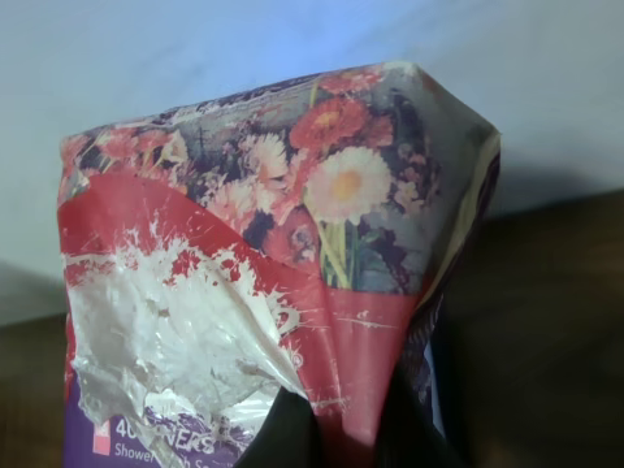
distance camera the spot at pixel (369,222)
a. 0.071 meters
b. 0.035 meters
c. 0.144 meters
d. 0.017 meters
a. 0.071 meters
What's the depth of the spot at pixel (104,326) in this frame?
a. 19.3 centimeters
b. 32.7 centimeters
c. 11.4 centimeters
c. 11.4 centimeters
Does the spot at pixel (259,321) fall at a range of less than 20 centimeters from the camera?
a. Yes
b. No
a. Yes
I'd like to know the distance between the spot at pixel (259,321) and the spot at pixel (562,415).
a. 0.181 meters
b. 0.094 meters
a. 0.181 meters
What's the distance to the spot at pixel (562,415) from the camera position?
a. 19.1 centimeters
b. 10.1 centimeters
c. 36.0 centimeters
a. 19.1 centimeters
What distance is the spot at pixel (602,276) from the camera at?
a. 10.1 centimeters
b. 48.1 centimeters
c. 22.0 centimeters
c. 22.0 centimeters
